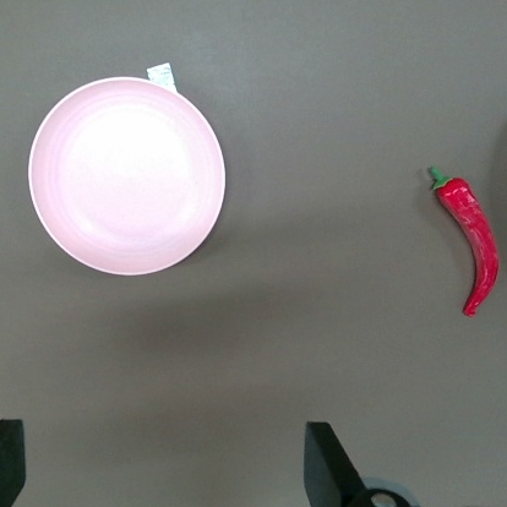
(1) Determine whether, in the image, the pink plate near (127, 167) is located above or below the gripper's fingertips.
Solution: Above
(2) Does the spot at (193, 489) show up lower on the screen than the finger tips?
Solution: Yes
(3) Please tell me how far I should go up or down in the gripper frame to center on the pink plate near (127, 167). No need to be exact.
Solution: 12 cm up
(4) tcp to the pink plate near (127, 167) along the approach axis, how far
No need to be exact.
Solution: Approximately 34 cm
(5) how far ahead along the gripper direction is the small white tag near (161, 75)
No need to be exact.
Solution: Approximately 33 cm
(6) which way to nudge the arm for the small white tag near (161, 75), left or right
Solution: Left
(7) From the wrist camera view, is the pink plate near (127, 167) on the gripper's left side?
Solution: Yes
